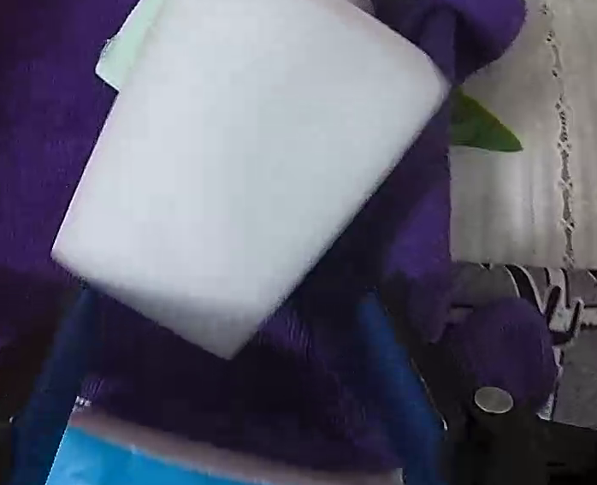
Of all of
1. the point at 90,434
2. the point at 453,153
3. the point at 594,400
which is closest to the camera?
the point at 90,434

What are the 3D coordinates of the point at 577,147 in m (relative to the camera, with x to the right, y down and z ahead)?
(0.102, -0.030, 0.169)

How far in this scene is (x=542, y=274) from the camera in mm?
156

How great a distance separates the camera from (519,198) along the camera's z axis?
0.169 m

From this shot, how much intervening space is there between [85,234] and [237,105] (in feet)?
0.144

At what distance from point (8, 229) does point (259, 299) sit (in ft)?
0.388

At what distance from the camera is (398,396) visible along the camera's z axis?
0.091 meters

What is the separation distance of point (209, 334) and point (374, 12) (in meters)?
0.116

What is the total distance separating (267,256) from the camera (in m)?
0.107

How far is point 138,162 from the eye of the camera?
100 mm

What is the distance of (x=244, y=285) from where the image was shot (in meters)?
0.109

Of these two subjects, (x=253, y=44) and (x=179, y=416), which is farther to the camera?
(x=179, y=416)

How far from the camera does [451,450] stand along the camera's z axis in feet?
0.248

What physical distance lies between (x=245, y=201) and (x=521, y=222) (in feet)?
0.353

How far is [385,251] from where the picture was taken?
0.140 m

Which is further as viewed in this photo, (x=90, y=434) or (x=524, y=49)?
(x=524, y=49)

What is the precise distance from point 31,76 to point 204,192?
137mm

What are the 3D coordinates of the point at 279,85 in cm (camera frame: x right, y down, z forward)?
(-0.3, -2.9, 9.3)

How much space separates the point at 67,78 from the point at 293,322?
129mm

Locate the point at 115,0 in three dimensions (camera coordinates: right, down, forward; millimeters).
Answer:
(-74, -99, 191)

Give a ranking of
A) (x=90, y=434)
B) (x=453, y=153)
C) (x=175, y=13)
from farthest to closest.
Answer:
1. (x=453, y=153)
2. (x=90, y=434)
3. (x=175, y=13)

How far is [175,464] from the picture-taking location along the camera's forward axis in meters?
0.105
